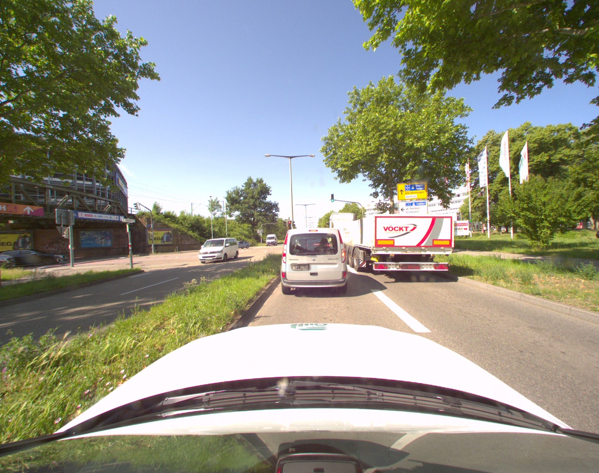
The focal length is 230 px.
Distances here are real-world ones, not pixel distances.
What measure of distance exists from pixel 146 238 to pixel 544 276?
4614 cm

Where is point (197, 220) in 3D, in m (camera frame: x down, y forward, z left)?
(-3.24, 48.18, 21.02)

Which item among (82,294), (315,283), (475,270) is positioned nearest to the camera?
(315,283)

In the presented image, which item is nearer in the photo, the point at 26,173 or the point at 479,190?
the point at 26,173

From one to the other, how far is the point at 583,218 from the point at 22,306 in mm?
25529

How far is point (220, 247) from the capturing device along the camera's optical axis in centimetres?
1822

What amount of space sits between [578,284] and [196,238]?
151ft

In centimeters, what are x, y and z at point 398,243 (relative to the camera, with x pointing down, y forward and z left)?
(22, 739, -321)

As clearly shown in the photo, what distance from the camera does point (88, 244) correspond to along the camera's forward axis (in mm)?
35481

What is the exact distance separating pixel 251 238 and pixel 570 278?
6152 cm

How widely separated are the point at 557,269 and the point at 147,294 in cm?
1356

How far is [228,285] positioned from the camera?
6.33 m

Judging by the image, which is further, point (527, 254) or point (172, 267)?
point (172, 267)

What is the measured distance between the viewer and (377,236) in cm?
746

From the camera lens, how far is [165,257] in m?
26.9

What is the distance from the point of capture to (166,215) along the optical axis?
44.4m

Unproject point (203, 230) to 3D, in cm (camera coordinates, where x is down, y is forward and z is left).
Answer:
(-127, 4709, 1951)

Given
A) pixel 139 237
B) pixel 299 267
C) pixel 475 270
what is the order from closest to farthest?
pixel 299 267
pixel 475 270
pixel 139 237

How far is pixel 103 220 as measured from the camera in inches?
1326

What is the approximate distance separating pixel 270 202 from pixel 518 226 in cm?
6345

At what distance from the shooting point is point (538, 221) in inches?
563

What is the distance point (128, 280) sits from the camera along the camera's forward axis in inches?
431

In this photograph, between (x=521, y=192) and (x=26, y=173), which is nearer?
(x=26, y=173)
